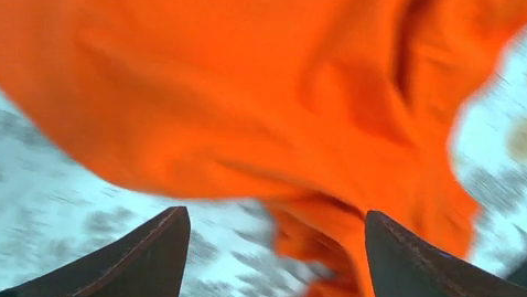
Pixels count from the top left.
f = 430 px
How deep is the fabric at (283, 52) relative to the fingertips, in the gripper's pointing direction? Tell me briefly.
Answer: Looking down the gripper's axis, the fingertips are behind the fabric at (283, 52) by 162 millimetres.
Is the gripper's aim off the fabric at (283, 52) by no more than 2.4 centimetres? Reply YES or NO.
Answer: NO.
